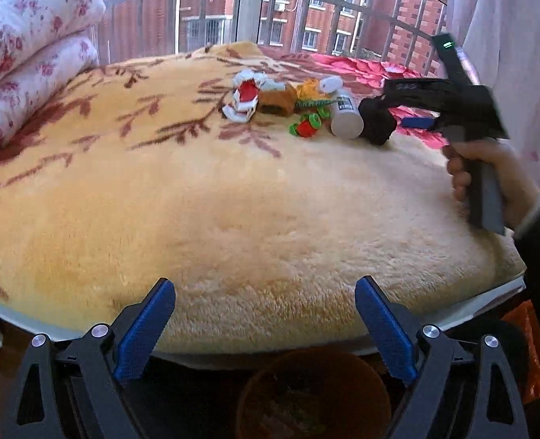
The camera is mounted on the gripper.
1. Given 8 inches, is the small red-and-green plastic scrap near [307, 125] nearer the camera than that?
nope
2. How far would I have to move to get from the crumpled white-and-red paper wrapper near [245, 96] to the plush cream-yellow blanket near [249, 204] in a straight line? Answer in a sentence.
The actual distance between the crumpled white-and-red paper wrapper near [245, 96] and the plush cream-yellow blanket near [249, 204] is close to 7.4 inches.
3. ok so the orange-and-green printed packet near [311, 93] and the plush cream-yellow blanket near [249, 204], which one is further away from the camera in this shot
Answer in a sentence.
Of the orange-and-green printed packet near [311, 93] and the plush cream-yellow blanket near [249, 204], the one sitting further away is the orange-and-green printed packet.
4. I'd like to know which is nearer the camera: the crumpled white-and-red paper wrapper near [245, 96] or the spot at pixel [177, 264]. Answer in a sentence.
Between the crumpled white-and-red paper wrapper near [245, 96] and the spot at pixel [177, 264], the lens is nearest to the spot at pixel [177, 264].
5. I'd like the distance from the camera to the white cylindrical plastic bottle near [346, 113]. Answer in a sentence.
The distance between the camera and the white cylindrical plastic bottle near [346, 113] comes out to 11.6 inches.
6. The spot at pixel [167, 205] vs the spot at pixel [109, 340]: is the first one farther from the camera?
yep
